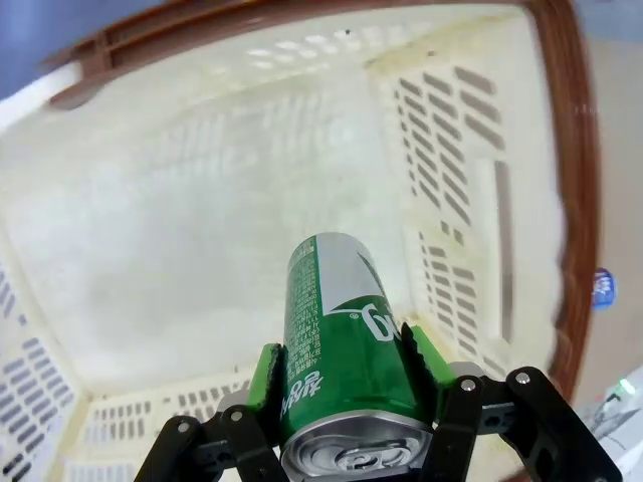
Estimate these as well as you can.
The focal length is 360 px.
Could you work out the distance between the spot at (99,385) and the spot at (244,142)? (in inches) Use a full sentence.

The straight-line distance between the spot at (99,385) and the spot at (244,142) is 11.5 in.

What's the z-distance of the spot at (244,142) from the camera? (in inches) Use a full sentence.

The camera is separated from the spot at (244,142) by 10.3 in.

Is the spot at (482,357) located more distant from the camera compared to the spot at (525,41)?

yes

Which is closer: the spot at (99,385), the spot at (137,111)? Use a full sentence.

Out of the spot at (99,385) and the spot at (137,111), closest to the camera is the spot at (137,111).

What's the depth of the spot at (64,192) in this frame? (in inches) Use a full sentence.

Along the camera's viewing axis, the spot at (64,192) is 9.6 in out.

